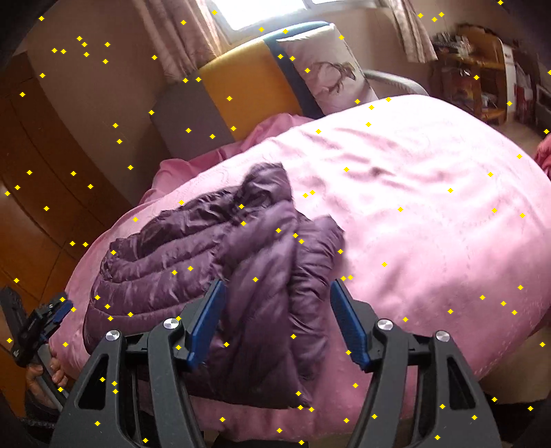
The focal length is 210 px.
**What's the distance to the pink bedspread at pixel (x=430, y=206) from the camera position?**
approximately 236 mm

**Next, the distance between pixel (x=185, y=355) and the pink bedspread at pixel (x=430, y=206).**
approximately 311 mm

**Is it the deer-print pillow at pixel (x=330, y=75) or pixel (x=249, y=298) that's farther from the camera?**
the deer-print pillow at pixel (x=330, y=75)

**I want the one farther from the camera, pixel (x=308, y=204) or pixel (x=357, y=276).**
pixel (x=308, y=204)

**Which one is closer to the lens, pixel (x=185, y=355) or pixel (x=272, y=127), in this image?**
pixel (x=185, y=355)

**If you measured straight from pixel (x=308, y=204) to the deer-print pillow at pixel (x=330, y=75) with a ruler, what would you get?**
approximately 853 mm

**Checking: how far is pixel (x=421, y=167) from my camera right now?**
approximately 283 mm

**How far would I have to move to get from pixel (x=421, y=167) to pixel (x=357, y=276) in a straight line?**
approximately 224 mm

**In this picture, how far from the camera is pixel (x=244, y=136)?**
approximately 1060 mm

